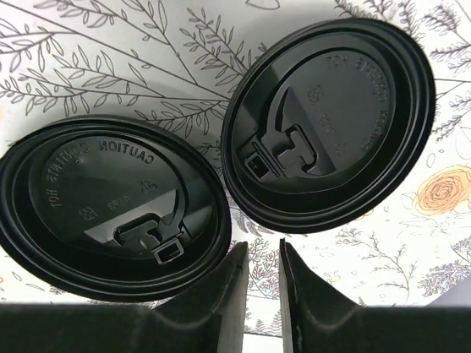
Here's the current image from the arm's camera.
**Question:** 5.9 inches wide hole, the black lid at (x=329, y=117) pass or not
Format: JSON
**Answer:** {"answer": true}

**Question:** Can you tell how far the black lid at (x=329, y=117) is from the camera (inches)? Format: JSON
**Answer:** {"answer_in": 5.6}

